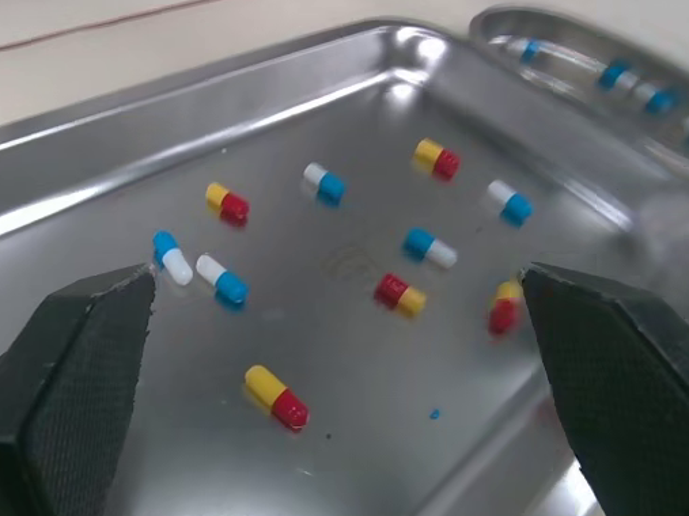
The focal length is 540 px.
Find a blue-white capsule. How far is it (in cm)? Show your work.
Pixel: (170, 258)
Opposite edges: (156, 233), (185, 284)
Size in pixels = sqrt((185 - 156)**2 + (284 - 233)**2) = 59 px
Actual size ~ 2.2 cm
Depth = focal length * actual size / size in pixels = 540 * 2.2 / 59 = 20.1 cm
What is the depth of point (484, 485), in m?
0.14
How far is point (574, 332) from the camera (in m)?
0.08
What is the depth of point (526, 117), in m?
0.28
